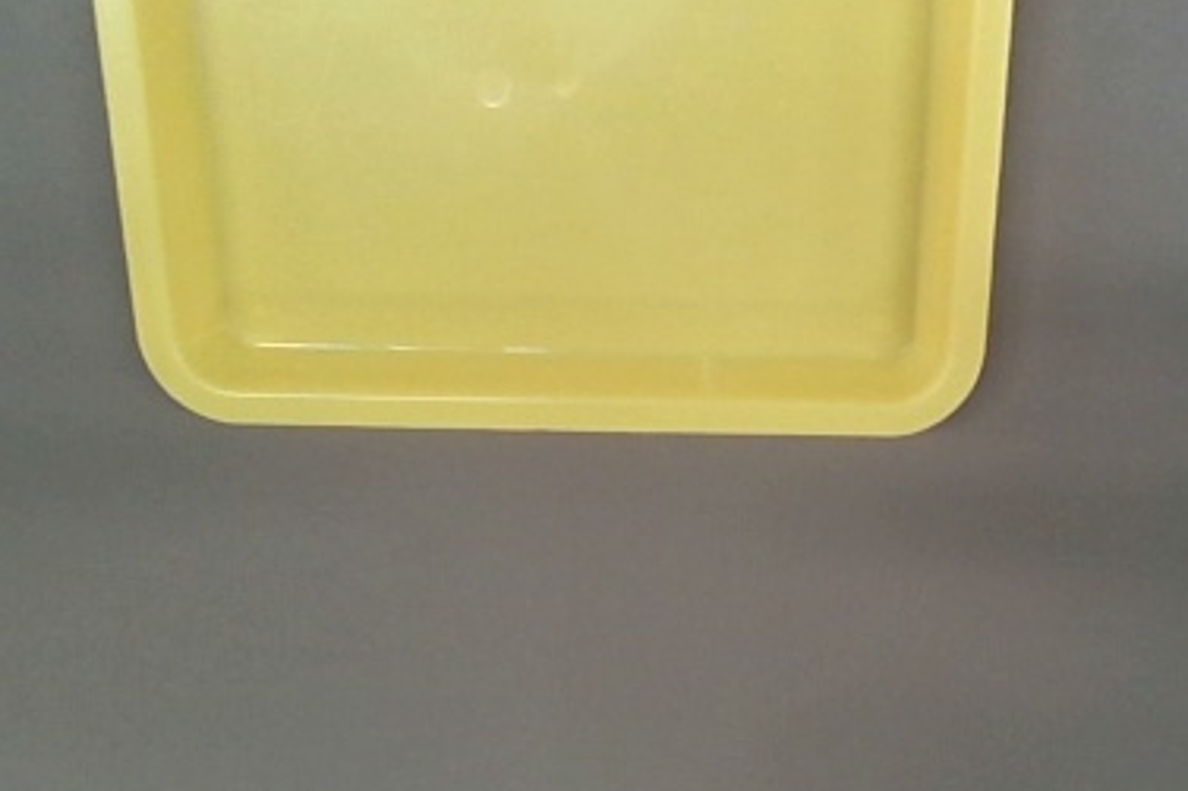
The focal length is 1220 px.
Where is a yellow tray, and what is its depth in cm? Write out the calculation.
Pixel: (565, 70)
Opposite edges: (101, 51), (1005, 74)
Span in the image = √((1005 - 101)² + (74 - 51)²) = 904 px
Actual span ≈ 33.4 cm
Depth = focal length × actual span / span in the image = 1220 × 33.4 / 904 = 45.1 cm
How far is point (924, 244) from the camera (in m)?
0.494
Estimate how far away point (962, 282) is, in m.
0.482
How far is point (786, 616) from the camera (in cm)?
54.4
